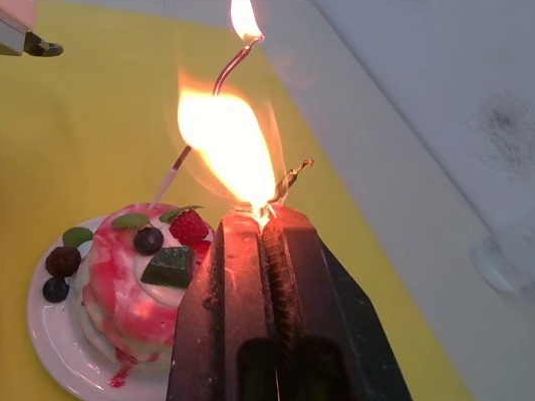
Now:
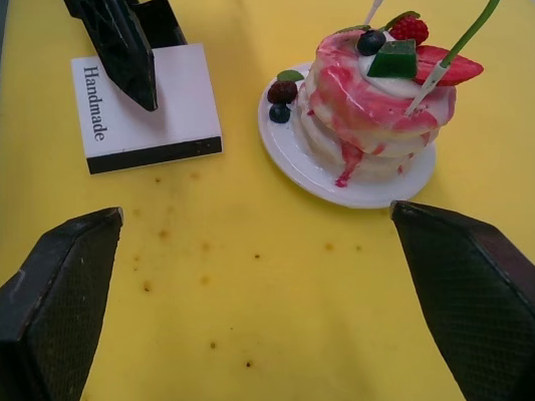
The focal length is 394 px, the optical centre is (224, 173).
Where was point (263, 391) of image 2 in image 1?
out of view
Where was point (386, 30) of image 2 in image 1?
[167, 225]
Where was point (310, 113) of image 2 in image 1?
[83, 304]
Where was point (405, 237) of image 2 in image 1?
on the gripper
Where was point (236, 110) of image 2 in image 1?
[6, 276]
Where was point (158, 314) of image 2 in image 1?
out of view
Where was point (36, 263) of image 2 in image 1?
on the gripper
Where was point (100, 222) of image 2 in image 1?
on the gripper
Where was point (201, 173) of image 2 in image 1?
out of view
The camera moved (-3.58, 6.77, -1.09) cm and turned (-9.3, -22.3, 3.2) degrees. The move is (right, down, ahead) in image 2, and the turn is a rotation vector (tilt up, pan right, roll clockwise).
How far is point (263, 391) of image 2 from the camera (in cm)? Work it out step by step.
In image 1: out of view, so can't triangulate
Depth ~ 18.9 cm
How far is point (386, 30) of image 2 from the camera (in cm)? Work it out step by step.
In image 1: (167, 225)
Lens distortion: small
Without the rotation = (167, 225) rotated by (9.3, 22.3, -3.2) degrees = (324, 159)
Shift in y = 159 - 30 = 129 px
Pixels from centre = 159 - 173 = -14 px
Depth = (focal length * move down - pixels from centre * move ahead) / shift = (394 * 6.77 - (-14) * (-1.09)) / 129 = (2667.38 - 15.26) / 129 = 2652.12 / 129 = 20.6 cm
